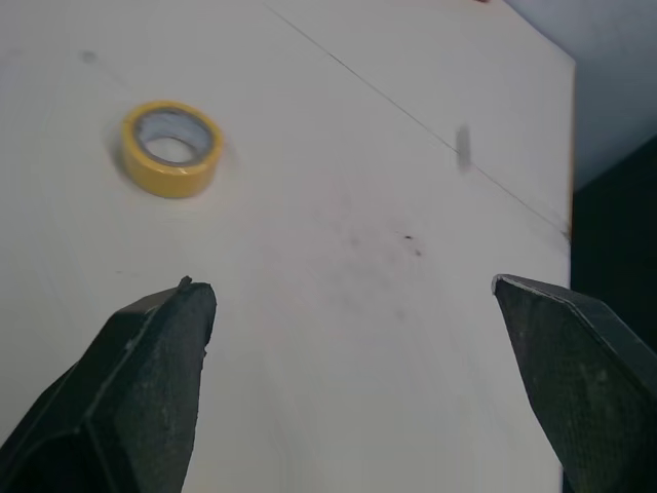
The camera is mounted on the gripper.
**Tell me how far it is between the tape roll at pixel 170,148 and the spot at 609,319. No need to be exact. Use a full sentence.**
As the crow flies, the tape roll at pixel 170,148 to the spot at 609,319 is 19 centimeters.

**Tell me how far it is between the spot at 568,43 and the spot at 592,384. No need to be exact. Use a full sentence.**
As the crow flies, the spot at 568,43 to the spot at 592,384 is 67 centimeters.

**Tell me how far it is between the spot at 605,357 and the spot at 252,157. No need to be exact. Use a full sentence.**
As the crow flies, the spot at 605,357 to the spot at 252,157 is 20 centimeters.

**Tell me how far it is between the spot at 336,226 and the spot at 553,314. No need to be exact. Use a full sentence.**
As the crow flies, the spot at 336,226 to the spot at 553,314 is 17 centimeters.

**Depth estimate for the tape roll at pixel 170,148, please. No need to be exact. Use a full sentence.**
The camera sees the tape roll at pixel 170,148 at a depth of 20 centimeters.

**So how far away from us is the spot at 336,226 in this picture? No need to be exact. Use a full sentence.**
The camera sees the spot at 336,226 at a depth of 23 centimeters.

